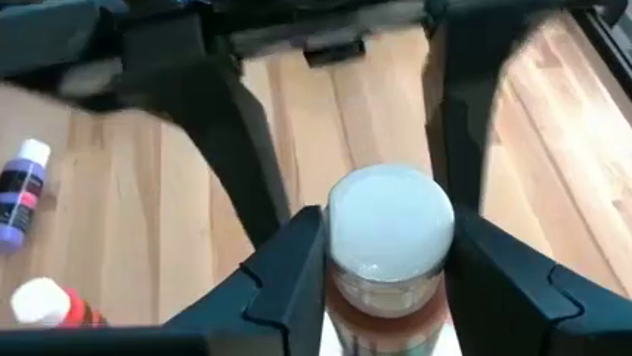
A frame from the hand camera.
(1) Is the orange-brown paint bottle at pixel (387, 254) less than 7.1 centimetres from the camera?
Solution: no
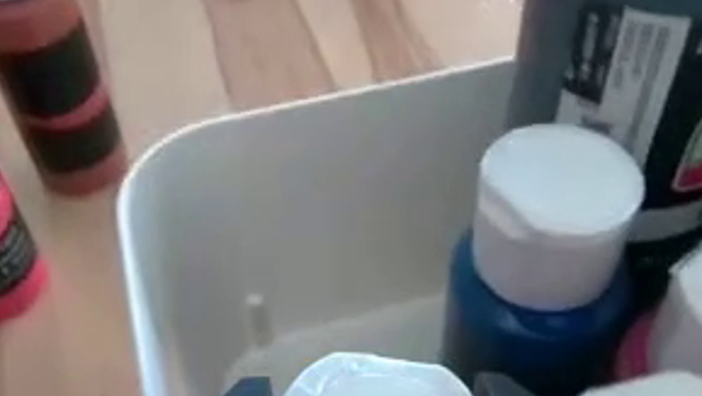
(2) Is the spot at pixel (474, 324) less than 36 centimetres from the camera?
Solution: yes
